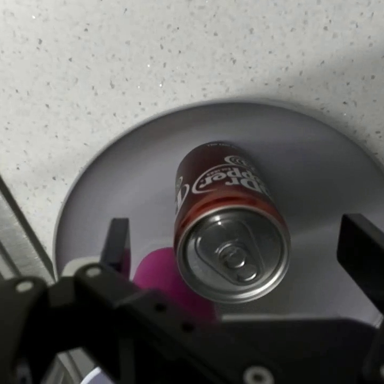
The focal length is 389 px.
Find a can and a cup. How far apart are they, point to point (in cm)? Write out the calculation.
Can: at (225, 186), depth ≈ 19.3 cm
Cup: at (158, 272), depth ≈ 27.7 cm
Gap in the image plane ≈ 7.0 cm
Depth gap = 27.7 - 19.3 = 8.4 cm
Distance = √(gap in the image plane² + depth gap²) = √(7.0² + 8.4²) = 10.9 cm
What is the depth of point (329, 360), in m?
0.082
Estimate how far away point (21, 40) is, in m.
0.251
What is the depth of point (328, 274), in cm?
31.1
